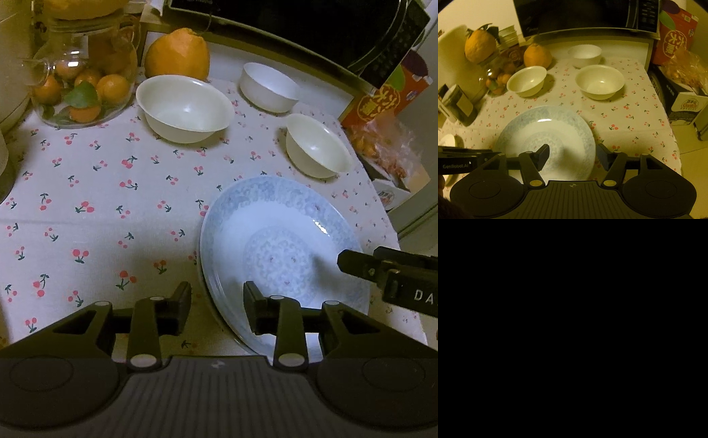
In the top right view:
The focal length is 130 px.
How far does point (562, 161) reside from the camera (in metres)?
0.203

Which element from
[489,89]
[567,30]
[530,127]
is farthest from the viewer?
[489,89]

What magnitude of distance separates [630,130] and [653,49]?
1.676 feet

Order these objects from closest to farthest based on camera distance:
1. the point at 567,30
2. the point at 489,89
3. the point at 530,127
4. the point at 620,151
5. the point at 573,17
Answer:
the point at 620,151 < the point at 530,127 < the point at 573,17 < the point at 567,30 < the point at 489,89

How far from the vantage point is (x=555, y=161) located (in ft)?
0.672

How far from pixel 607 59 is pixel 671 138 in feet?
1.108

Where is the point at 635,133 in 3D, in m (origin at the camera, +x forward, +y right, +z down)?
(0.223, 0.121, 0.034)

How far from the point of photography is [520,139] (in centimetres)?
23.1

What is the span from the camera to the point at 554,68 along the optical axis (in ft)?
1.325

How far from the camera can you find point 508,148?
214 millimetres

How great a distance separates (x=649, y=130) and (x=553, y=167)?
0.197 m

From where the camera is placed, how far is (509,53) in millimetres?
365

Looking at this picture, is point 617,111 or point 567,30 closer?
point 617,111

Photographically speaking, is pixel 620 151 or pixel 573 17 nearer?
pixel 620 151

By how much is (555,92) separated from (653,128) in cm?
25.1

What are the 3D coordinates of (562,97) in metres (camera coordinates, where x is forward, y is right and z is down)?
(0.308, -0.027, -0.047)

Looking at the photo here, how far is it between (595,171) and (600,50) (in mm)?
345

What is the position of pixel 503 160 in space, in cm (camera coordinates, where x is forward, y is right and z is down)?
(7.5, -4.9, 3.1)

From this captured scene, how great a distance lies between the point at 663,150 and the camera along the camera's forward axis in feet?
0.620

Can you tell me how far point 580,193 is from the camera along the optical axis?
0.050 metres

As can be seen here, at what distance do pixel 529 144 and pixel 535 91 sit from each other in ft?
0.468

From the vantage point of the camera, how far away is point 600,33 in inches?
14.39

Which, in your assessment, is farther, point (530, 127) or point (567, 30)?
point (567, 30)
